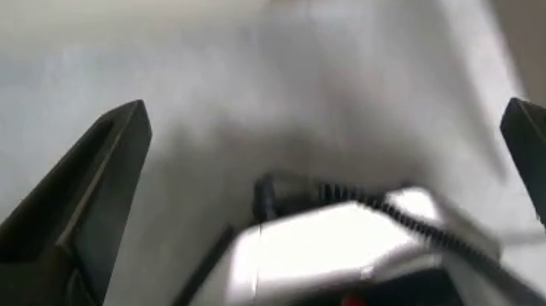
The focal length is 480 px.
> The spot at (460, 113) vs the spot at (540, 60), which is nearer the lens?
The spot at (540, 60).
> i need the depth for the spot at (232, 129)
76.4 centimeters.
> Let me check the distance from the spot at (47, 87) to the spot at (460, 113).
68.1 centimeters.
